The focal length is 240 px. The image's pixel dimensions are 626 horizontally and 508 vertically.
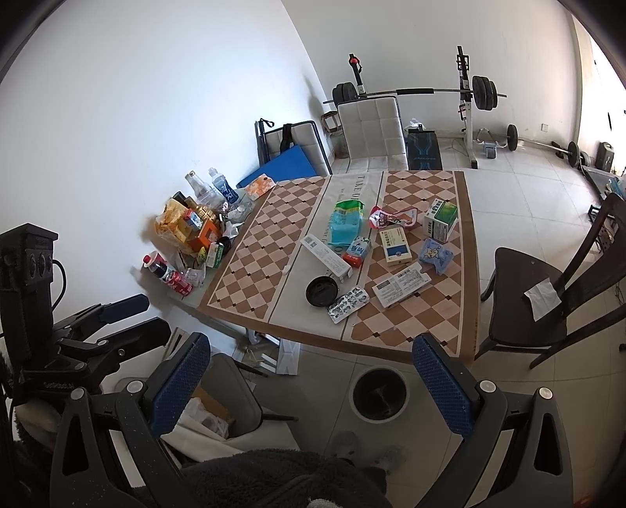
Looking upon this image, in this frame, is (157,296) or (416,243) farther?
(157,296)

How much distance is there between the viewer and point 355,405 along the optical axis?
2.796 ft

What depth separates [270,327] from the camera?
25.84 inches

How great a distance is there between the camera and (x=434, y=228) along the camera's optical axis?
1.947ft

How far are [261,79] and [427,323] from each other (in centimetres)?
174.0

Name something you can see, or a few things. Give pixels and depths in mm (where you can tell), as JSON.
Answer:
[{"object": "blue wrapper", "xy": [434, 252], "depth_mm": 567}, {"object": "white chair", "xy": [373, 131], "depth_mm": 1342}, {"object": "dark wooden chair", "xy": [522, 316]}, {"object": "round bin", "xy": [380, 394], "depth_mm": 987}, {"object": "blue-white medicine box", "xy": [395, 245], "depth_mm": 648}, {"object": "teal packet", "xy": [344, 223], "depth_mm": 734}]

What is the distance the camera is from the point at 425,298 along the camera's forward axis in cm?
54.6

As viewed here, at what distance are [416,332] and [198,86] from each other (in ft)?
4.64

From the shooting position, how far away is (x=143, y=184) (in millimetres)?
793

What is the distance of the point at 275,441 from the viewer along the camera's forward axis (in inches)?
32.99

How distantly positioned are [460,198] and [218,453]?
3.807ft

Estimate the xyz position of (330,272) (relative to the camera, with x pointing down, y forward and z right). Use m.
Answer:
(0.027, 0.695, 0.051)

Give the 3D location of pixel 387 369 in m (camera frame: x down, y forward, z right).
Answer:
(0.448, 0.918, 0.315)

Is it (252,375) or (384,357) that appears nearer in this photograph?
(384,357)

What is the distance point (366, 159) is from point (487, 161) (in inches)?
53.20

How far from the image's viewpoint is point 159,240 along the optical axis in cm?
90.9

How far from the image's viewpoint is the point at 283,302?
68.9cm

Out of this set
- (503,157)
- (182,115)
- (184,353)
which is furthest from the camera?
(503,157)
